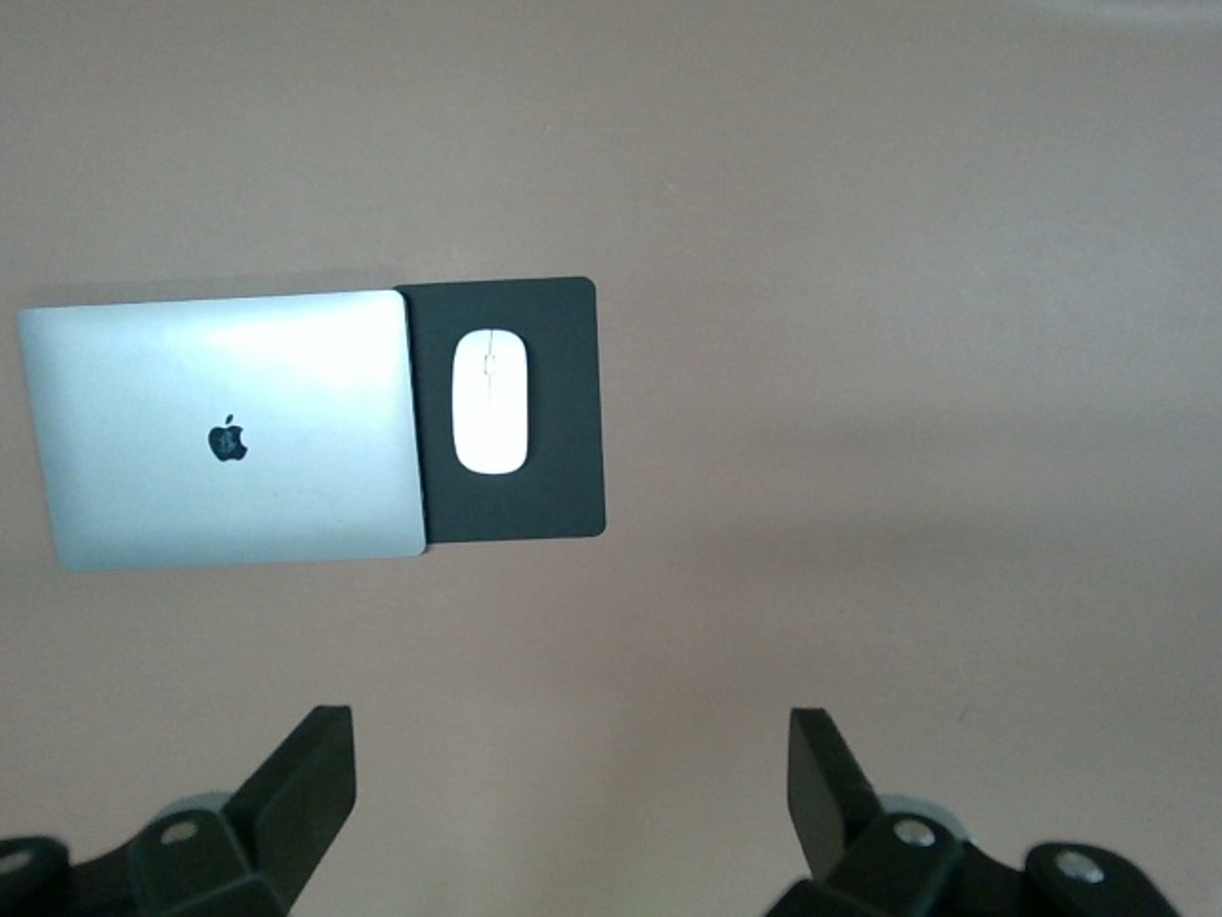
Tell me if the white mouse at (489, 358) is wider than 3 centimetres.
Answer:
Yes
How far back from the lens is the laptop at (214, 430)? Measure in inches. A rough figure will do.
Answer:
23 inches
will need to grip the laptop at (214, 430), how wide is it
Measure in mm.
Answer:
209 millimetres
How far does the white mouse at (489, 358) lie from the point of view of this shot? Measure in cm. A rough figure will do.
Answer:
58 centimetres
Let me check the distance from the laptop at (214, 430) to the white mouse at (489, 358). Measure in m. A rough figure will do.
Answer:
0.23 metres
